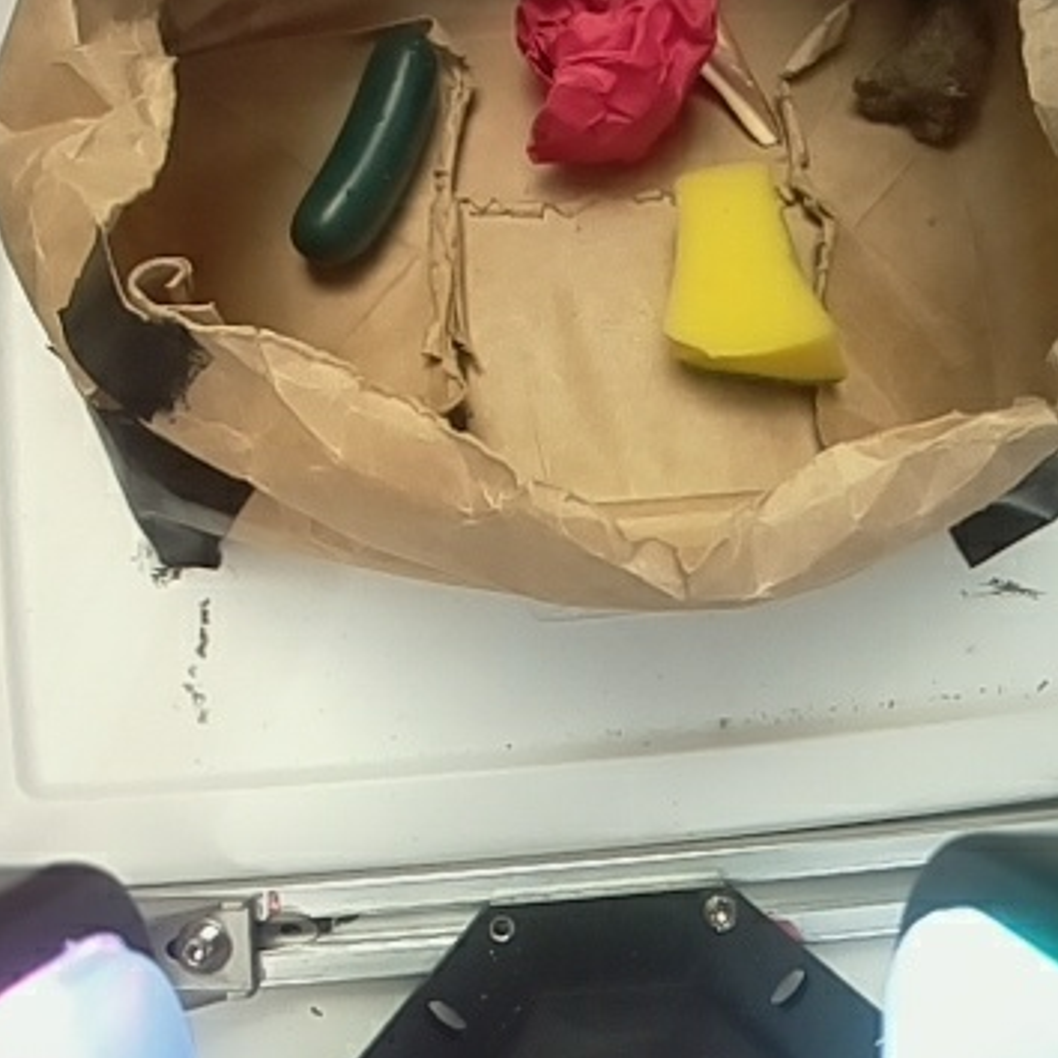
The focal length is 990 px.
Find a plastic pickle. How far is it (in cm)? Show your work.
Location: (366, 141)
Endpoints: (321, 267), (429, 40)
Size in the image = sqrt((429 - 321)^2 + (267 - 40)^2) = 251 px
Real size: about 7.4 cm
Distance = focal length * real size / size in the image = 990 * 7.4 / 251 = 29.2 cm
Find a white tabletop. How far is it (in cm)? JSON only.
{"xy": [569, 700], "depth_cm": 28.6}
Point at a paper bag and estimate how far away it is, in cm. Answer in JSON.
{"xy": [482, 488], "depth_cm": 16.5}
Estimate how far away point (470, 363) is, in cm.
29.0
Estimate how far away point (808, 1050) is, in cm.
25.2
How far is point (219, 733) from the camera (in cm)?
29.0
